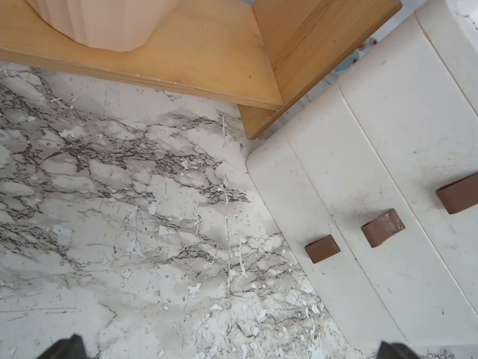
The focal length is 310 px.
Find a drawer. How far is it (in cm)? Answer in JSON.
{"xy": [421, 295], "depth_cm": 27.2}
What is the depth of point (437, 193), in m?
0.252
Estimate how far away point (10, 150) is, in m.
0.257
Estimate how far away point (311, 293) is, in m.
0.383
